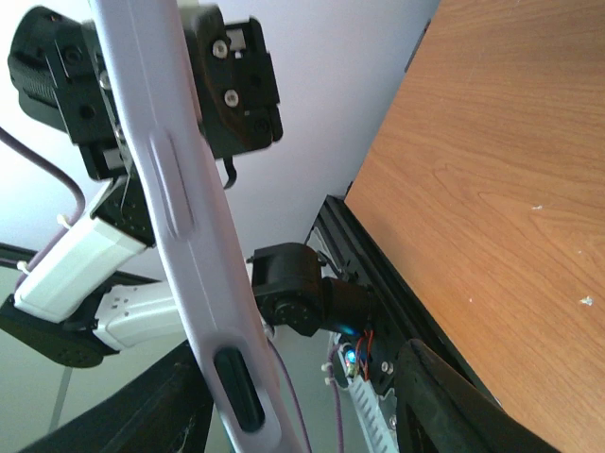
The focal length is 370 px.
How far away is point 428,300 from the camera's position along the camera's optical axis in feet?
1.211

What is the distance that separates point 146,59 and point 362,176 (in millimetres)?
553

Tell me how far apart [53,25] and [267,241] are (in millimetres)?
556

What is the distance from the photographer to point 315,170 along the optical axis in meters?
0.695

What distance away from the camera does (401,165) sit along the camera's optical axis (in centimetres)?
49.8

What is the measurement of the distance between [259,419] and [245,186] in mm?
629

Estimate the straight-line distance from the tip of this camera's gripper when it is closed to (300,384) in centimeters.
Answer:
53.4

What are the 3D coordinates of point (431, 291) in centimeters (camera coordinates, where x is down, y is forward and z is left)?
(6.7, 37.0, -13.0)

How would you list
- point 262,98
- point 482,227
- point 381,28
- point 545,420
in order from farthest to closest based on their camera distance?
point 381,28 → point 482,227 → point 545,420 → point 262,98

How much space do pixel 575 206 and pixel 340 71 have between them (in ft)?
1.508

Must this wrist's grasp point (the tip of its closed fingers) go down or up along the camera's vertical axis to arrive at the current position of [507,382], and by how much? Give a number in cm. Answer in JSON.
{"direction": "down", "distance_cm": 8.3}

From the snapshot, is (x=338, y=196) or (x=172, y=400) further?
(x=338, y=196)

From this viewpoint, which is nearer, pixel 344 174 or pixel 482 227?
pixel 482 227

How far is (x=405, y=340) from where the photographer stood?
0.368m

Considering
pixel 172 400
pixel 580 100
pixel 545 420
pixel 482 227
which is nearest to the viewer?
pixel 172 400

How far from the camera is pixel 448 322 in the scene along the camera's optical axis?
0.337 meters

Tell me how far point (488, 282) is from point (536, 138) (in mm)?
128

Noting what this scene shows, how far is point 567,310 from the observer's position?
0.242m

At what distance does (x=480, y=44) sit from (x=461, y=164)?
0.147m

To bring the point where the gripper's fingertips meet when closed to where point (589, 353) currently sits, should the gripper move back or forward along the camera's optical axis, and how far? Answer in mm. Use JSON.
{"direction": "forward", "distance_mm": 127}

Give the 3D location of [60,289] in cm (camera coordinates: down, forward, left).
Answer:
(6.5, 36.7, 24.3)

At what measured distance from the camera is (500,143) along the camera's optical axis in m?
0.341

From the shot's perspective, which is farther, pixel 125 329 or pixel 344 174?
pixel 344 174

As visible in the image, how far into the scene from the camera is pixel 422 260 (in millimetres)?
399

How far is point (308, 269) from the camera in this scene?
1.301 ft

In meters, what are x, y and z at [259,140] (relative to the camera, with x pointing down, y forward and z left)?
(-0.043, 0.187, 0.021)

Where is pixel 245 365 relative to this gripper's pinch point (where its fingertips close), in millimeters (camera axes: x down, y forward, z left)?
(-5, -23, 13)
